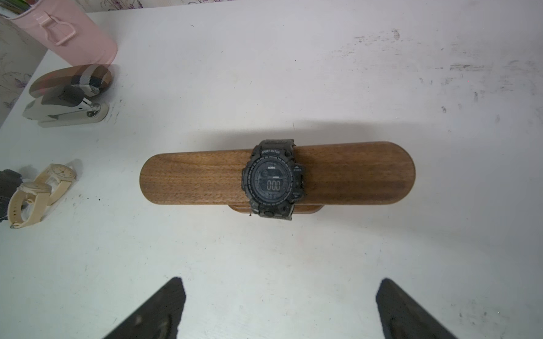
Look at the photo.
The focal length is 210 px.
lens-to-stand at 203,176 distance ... 200 mm
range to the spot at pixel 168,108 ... 356 mm
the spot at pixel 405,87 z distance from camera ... 271 mm
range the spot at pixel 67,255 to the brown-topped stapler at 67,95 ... 232 mm
